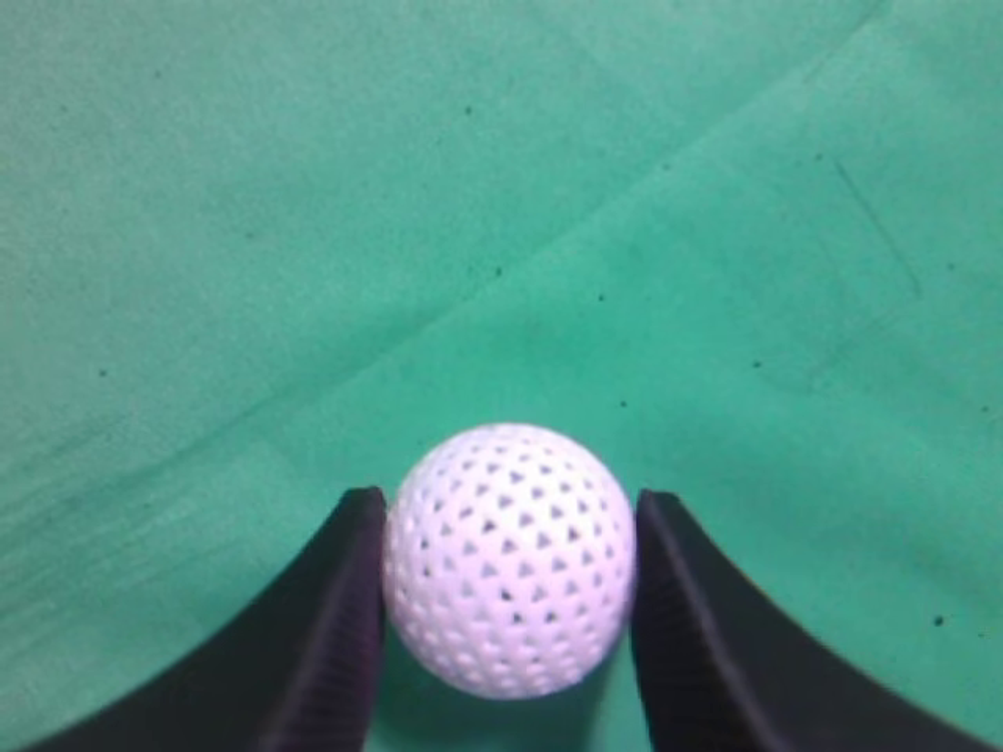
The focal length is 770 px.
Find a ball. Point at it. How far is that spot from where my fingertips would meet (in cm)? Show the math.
Where the fingertips would meet: at (516, 551), depth ≈ 12.0 cm
Ball: at (511, 560), depth ≈ 9.9 cm
Ahead = object depth - fingertip depth = 9.9 - 12.0 = -2.1 cm
Right of the fingertips ≈ -0.1 cm
Down from the fingertips ≈ -0.5 cm
Distance = √(ahead² + right² + down²) = √((-2.1)² + (-0.1)² + (-0.5)²) = 2.2 cm
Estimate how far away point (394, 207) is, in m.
0.136
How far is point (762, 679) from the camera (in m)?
0.072
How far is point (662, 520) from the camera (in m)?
0.105
